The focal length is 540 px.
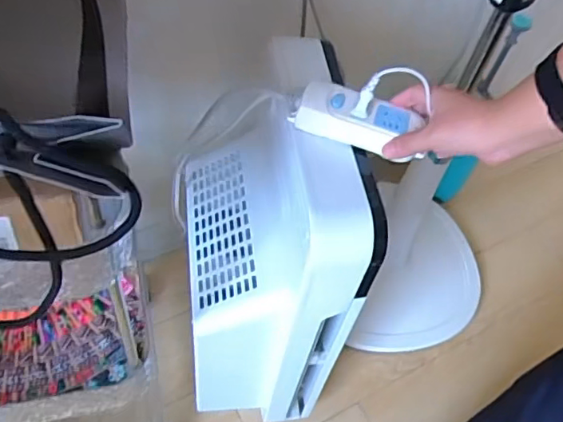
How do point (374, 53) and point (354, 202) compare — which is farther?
point (374, 53)

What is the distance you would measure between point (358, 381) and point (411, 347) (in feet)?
0.410

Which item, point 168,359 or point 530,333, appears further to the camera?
point 530,333

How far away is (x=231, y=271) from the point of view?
64.2 cm

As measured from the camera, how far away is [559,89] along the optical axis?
1.266ft

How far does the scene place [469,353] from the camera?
3.431ft

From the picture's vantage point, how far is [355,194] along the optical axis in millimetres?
506

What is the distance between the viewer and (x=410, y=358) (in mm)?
1025

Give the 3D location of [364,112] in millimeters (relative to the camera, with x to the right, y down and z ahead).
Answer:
(81, -96, 527)

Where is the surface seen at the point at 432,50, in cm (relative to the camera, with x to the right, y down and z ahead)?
(28.8, -30.6, 103.3)

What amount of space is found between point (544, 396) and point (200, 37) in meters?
0.675

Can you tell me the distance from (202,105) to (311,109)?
1.230 ft

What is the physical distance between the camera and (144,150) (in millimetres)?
841

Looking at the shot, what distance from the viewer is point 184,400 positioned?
3.033 ft

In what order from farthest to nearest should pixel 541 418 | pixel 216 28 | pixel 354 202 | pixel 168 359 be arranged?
pixel 168 359 > pixel 216 28 > pixel 541 418 > pixel 354 202

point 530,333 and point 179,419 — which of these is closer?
point 179,419

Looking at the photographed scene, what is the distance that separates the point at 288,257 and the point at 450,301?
0.593 m

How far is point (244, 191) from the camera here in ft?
2.288

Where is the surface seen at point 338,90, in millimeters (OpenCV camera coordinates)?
(57, -121, 543)

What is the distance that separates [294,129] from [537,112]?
23.0 cm

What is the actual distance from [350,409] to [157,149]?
21.85 inches

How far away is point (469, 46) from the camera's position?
1033 millimetres

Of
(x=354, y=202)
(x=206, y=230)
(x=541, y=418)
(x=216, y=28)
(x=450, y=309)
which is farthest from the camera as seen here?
(x=450, y=309)
